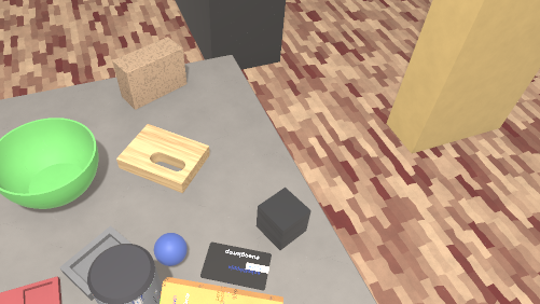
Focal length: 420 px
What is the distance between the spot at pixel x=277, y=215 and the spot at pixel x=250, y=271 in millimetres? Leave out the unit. 82
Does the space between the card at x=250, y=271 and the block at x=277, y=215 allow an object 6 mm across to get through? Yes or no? Yes.
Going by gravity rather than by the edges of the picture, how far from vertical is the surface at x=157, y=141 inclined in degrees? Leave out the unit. 90
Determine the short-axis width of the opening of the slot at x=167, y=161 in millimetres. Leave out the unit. 23
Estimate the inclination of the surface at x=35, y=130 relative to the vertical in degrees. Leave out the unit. 7
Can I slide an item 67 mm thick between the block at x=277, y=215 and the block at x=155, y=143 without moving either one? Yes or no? Yes.
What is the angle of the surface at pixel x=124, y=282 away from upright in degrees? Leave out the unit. 90
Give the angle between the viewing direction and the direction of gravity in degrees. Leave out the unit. 43
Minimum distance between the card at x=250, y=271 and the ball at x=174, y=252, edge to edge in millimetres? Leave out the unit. 27
